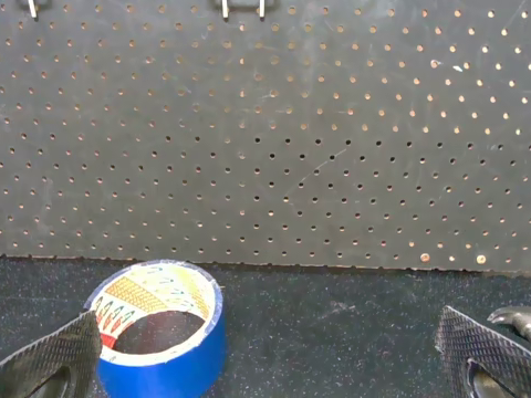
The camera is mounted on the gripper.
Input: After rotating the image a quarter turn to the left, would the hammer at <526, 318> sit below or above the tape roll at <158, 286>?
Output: above
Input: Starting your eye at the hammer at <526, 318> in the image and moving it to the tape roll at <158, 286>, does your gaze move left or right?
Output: left
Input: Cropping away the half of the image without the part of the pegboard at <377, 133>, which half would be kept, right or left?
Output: right
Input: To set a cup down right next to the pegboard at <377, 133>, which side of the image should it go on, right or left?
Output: right
